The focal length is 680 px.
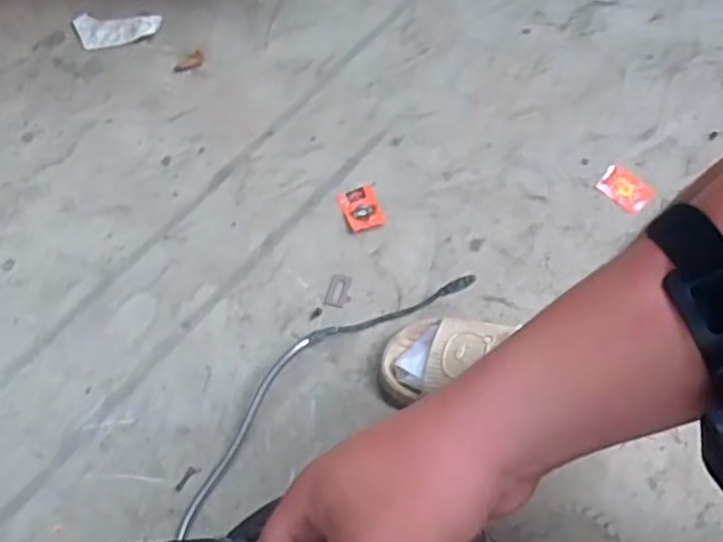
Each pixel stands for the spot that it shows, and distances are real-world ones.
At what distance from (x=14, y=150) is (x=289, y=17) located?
464mm

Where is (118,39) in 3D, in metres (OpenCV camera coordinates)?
(-0.387, -0.370, 1.100)

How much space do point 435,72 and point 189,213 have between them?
0.425m

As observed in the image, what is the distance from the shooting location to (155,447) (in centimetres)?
82.4

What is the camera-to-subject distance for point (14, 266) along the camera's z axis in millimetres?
944

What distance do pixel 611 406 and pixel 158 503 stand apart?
66.2 cm

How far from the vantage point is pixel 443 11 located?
1111mm

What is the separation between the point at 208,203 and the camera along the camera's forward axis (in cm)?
95.7

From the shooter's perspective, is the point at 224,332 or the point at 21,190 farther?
the point at 21,190

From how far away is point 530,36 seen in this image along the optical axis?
3.503 ft

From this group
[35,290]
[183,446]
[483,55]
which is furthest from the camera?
[483,55]

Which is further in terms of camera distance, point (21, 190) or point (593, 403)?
point (21, 190)

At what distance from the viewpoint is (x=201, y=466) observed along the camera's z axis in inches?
31.91

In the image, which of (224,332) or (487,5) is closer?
(224,332)

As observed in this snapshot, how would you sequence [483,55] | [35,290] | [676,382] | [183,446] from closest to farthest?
1. [676,382]
2. [183,446]
3. [35,290]
4. [483,55]

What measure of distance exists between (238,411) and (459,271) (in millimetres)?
332

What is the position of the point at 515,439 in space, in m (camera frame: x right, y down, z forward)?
(0.059, 0.065, 0.262)

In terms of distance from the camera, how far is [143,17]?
1116 millimetres

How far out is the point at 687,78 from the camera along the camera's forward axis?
3.348 ft

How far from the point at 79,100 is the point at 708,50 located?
0.968 metres

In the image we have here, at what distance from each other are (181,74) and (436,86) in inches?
15.62

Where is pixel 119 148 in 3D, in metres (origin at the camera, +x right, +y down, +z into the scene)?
(-0.355, -0.179, 1.011)

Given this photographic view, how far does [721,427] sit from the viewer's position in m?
0.240
